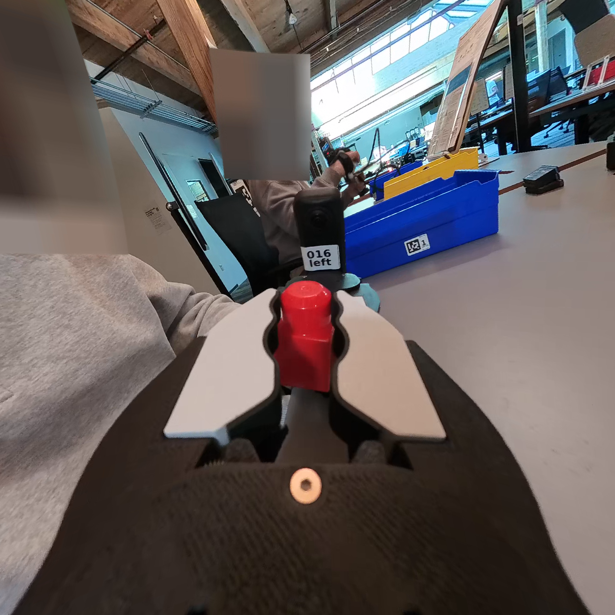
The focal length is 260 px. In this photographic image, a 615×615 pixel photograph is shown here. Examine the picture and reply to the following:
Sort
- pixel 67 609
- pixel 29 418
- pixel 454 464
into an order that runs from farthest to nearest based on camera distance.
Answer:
pixel 29 418 → pixel 454 464 → pixel 67 609

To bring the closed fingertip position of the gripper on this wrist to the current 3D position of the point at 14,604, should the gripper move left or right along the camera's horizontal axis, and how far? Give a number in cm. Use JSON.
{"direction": "left", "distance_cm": 16.6}

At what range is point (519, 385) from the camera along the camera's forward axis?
20.4 cm

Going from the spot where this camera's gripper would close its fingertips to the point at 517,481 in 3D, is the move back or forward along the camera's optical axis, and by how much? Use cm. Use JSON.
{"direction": "back", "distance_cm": 9.0}

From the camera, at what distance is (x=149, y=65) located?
3320 millimetres

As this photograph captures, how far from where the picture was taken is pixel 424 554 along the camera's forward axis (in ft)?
0.139

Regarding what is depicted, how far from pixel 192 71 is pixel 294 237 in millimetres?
1326

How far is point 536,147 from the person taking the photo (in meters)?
3.723

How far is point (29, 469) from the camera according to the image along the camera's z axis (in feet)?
0.660

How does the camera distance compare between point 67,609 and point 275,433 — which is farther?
point 275,433

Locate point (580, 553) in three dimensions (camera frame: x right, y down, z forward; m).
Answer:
(0.129, 0.116, 0.122)

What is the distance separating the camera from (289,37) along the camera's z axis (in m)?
4.457

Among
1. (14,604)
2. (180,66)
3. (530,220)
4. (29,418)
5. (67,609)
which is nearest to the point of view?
(67,609)

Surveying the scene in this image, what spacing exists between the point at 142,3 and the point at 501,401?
4.709 metres

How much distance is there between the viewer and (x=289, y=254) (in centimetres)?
125.4

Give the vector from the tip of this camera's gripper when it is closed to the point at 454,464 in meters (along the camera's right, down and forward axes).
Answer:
(0.034, 0.043, -0.087)

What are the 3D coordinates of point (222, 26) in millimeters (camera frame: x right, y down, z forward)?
(-1160, -3823, 3506)

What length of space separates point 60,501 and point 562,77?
6.363 m

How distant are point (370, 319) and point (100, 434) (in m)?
0.299

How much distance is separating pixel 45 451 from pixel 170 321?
0.226 metres

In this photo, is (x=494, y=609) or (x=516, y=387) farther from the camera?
(x=516, y=387)

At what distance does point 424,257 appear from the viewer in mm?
497

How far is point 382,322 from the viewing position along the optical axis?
104 mm

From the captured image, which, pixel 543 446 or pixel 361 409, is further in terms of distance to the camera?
pixel 543 446

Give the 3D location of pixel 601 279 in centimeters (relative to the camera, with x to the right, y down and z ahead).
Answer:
(30.0, -2.8, 26.4)

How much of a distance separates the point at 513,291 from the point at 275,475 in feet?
1.181

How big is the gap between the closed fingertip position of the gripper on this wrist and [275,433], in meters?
0.187
